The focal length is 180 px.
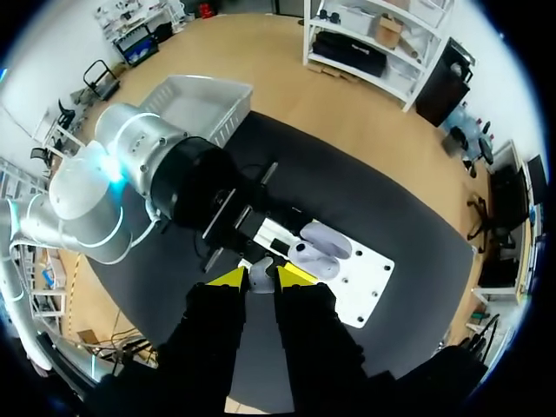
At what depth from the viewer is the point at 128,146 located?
16.3cm

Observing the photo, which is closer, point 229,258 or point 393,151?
point 229,258

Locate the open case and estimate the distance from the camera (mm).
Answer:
(316, 252), 150 mm

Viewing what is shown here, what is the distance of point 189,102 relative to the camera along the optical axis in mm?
492

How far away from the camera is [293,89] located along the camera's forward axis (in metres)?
1.43

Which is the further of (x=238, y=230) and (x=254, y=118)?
(x=254, y=118)

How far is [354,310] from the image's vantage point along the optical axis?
29.7cm

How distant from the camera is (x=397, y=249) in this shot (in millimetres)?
326

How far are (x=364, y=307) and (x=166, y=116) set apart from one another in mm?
747

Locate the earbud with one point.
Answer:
(259, 275)

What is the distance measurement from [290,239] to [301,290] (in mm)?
265

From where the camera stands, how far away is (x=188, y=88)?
46.7 cm

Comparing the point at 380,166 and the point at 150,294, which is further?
the point at 380,166

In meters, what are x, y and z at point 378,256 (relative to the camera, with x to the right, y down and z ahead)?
(0.232, 0.113, 0.323)

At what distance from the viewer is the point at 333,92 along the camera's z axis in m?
1.39

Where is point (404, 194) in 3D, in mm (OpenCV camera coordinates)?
(333, -21, 357)

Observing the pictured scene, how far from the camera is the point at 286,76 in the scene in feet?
4.86

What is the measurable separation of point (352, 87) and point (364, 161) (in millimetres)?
863

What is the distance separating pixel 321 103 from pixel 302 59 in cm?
77.8
